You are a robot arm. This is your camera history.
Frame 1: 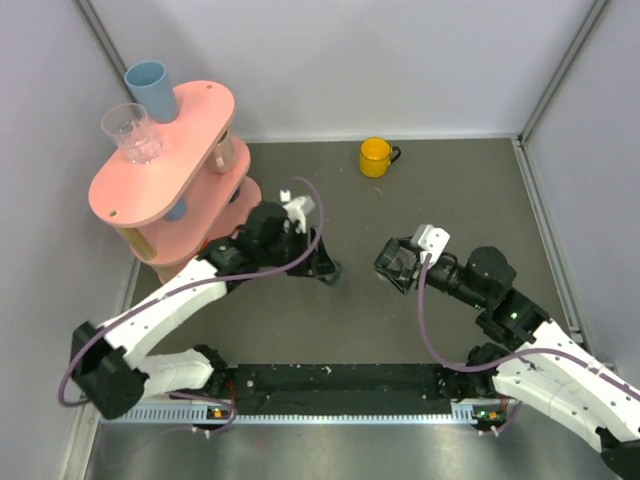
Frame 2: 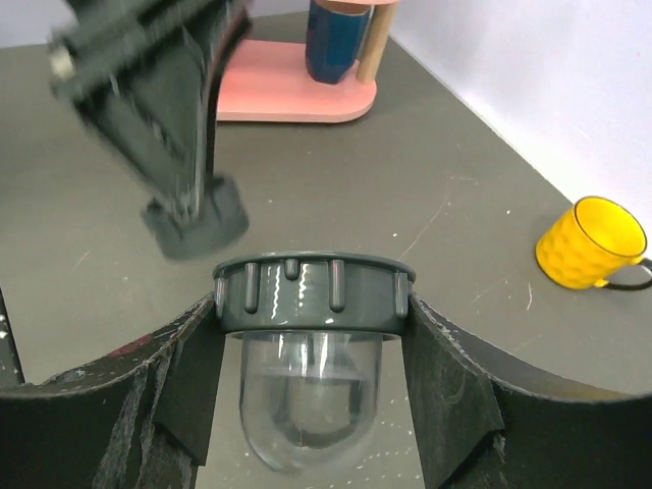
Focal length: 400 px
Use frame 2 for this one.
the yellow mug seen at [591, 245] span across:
11.7 cm
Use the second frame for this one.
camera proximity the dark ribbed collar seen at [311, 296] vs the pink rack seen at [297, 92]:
The dark ribbed collar
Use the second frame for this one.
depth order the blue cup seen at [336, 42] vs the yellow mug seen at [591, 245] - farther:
The blue cup
